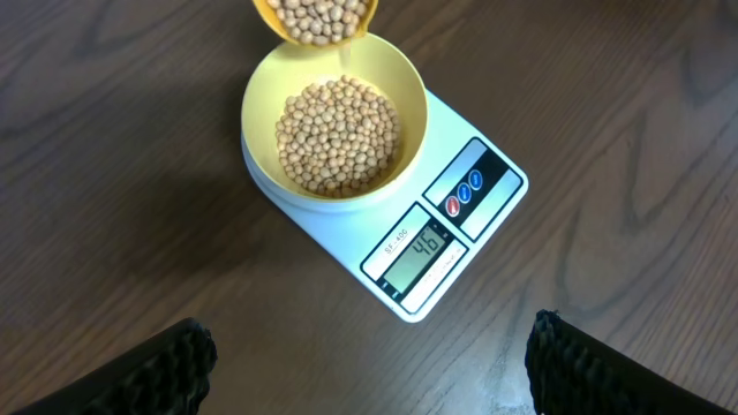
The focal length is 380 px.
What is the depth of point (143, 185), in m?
0.309
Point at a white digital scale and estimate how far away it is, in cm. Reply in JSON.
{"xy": [406, 242], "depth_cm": 28.5}
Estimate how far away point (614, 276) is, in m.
0.305
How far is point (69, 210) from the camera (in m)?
0.302
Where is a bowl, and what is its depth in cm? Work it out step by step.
Position in the image: (295, 67)
Endpoints: (242, 133), (427, 113)
Size in pixels = sqrt((427 - 242)^2 + (133 - 113)^2) = 186 px
Physical size ≈ 12.3 cm
Distance = focal length * physical size / size in pixels = 380 * 12.3 / 186 = 25.1 cm
